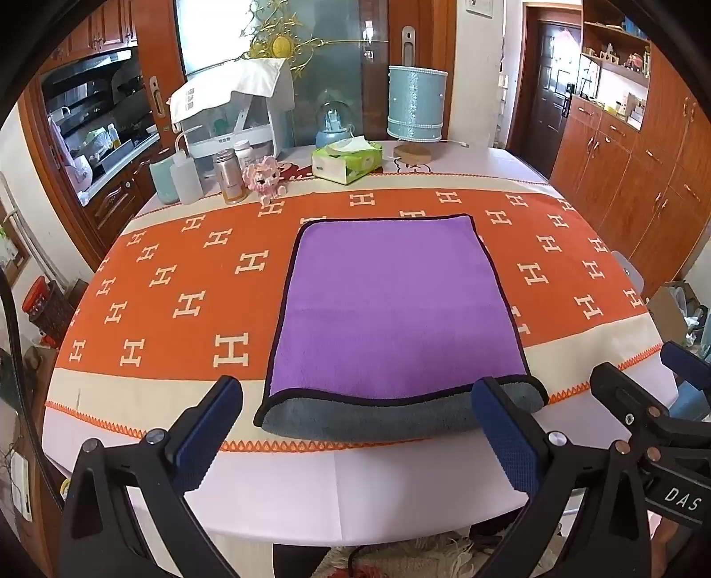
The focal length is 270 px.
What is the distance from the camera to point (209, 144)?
1.787 feet

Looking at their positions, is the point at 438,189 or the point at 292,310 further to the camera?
the point at 438,189

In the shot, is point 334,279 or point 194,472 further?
point 334,279

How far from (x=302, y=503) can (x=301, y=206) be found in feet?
1.549

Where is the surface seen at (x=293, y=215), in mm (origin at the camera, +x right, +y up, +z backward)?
(-110, 155, -472)

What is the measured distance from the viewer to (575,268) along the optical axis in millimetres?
374

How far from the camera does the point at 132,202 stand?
1.215 m

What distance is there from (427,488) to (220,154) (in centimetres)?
62.4

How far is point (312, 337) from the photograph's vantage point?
309 millimetres

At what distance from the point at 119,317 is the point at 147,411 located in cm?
20.0

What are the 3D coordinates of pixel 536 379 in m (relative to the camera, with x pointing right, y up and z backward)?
(0.198, -0.084, -0.240)

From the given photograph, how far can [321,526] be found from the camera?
0.186m

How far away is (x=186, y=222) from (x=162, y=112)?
0.516 m

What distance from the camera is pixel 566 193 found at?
159.3 centimetres

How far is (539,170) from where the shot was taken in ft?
7.709

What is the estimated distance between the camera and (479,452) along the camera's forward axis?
0.223m

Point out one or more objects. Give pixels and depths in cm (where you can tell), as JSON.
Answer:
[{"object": "worktop", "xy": [400, 485], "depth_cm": 21.0}, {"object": "counter", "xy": [378, 480], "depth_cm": 21.4}, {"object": "lamp", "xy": [416, 107], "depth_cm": 48.8}, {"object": "kitchen", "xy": [98, 134]}]

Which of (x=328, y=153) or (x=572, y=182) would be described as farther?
(x=572, y=182)
